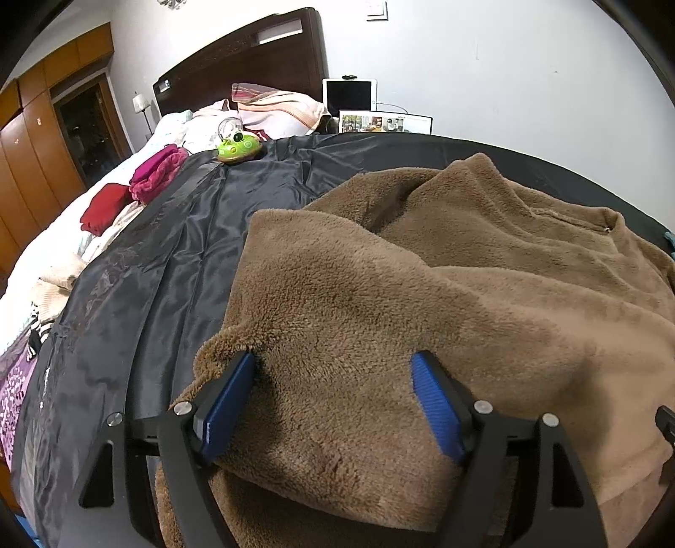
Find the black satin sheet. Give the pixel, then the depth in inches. x=190, y=236, 9 inches
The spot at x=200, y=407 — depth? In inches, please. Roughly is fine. Roughly 3 inches.
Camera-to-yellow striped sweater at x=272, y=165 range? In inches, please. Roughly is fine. Can't see any yellow striped sweater.
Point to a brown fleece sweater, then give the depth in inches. x=422, y=287, 4 inches
